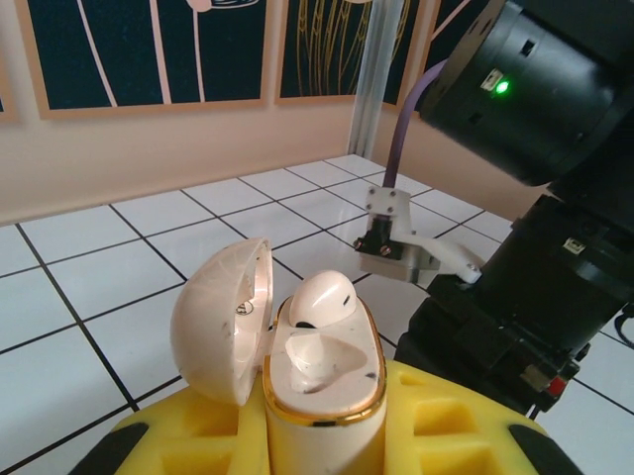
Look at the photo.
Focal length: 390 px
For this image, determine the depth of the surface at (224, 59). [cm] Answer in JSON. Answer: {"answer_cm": 57.6}
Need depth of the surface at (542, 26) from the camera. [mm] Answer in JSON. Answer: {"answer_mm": 140}
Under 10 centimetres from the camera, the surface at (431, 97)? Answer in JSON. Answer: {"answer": false}
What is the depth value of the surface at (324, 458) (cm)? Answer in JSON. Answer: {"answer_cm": 6.1}
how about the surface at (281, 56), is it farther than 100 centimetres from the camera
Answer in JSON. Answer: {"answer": false}
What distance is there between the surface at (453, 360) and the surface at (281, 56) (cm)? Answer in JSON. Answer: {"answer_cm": 59.8}
